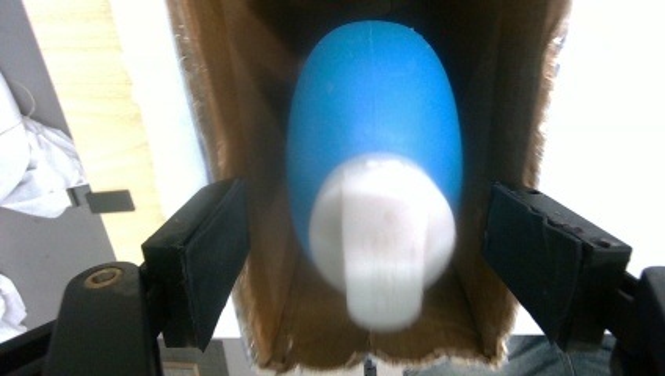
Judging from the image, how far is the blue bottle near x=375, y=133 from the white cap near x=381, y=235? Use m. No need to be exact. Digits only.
0.03
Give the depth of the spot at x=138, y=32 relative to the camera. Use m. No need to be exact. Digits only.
0.25
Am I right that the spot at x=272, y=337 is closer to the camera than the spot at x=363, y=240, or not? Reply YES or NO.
NO.
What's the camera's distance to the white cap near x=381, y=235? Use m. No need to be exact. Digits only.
0.07
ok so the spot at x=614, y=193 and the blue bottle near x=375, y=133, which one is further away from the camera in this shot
spot at x=614, y=193
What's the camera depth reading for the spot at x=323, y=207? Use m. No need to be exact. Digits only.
0.07
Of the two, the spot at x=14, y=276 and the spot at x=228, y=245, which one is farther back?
spot at x=14, y=276
